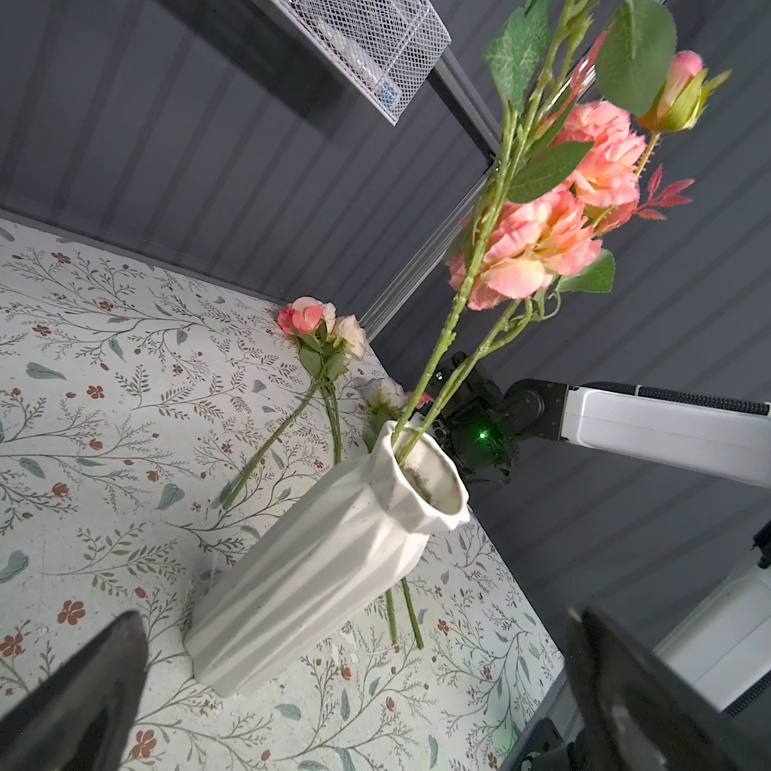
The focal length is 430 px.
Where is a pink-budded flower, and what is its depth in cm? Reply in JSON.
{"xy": [540, 245], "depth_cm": 22.4}
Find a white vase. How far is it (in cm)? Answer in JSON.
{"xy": [347, 539], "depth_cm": 25.2}
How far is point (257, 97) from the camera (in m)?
0.577
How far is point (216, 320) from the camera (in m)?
0.649
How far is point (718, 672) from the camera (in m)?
0.366
